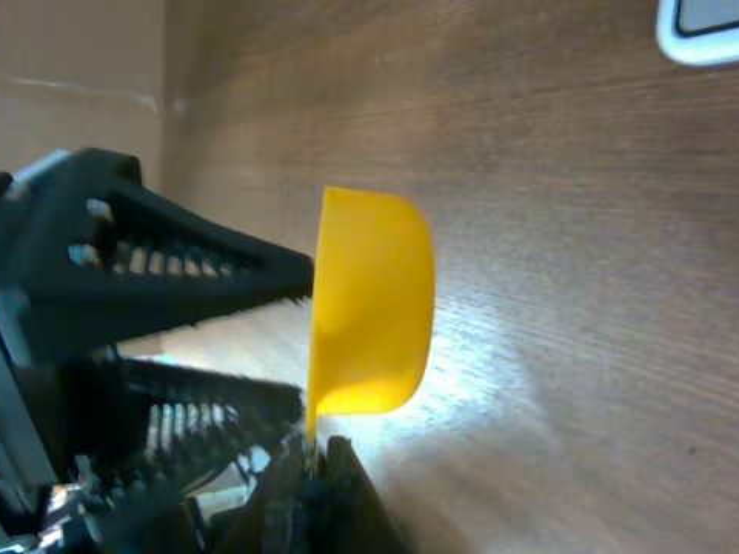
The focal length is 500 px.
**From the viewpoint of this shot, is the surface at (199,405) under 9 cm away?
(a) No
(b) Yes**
(a)

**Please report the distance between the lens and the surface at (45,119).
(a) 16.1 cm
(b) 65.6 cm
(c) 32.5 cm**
(b)

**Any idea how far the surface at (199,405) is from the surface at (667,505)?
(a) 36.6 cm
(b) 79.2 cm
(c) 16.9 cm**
(c)

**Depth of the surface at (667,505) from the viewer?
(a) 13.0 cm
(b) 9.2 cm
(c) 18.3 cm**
(c)

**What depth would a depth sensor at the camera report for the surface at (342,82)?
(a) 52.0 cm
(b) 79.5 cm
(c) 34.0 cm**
(c)

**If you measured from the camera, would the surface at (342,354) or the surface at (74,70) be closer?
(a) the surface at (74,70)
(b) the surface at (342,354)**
(b)

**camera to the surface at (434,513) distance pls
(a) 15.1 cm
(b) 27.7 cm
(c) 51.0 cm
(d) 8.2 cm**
(b)

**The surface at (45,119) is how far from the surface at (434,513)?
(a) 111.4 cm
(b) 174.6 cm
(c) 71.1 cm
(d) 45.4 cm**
(c)

